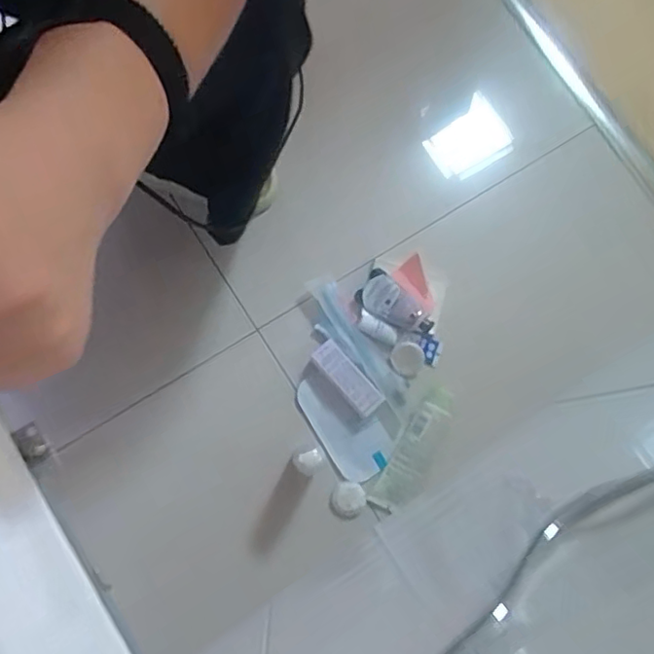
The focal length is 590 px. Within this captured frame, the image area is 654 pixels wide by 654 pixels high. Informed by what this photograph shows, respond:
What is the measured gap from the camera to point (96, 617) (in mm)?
238

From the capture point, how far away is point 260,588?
2.154 ft

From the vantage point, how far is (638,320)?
0.94 meters

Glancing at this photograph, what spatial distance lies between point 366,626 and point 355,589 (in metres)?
0.04

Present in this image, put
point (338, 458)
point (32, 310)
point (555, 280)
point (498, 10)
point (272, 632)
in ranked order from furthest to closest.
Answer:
point (555, 280)
point (498, 10)
point (338, 458)
point (272, 632)
point (32, 310)

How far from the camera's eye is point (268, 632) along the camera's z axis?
25.01 inches

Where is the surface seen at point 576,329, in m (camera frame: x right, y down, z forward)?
(0.468, 0.006, 1.086)

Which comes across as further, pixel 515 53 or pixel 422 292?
pixel 515 53

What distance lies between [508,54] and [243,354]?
2.203 feet

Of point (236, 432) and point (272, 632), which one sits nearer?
point (272, 632)

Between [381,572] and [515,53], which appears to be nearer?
[381,572]

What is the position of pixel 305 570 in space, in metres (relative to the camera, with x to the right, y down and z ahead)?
(-0.025, 0.280, 0.667)

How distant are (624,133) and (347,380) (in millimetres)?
512

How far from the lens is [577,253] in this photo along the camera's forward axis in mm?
1014

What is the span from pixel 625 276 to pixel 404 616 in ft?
2.06

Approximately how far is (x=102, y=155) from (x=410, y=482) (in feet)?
1.87

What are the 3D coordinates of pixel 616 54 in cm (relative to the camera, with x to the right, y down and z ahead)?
(50.7, -47.6, 102.2)

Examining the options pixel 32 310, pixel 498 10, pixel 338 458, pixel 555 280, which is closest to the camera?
pixel 32 310

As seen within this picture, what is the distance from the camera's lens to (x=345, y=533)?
27.00 inches

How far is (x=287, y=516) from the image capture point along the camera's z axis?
2.256 feet

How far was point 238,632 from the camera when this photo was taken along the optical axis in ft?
2.07

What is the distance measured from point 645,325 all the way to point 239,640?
761 millimetres

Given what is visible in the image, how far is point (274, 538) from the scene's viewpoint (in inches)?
26.79
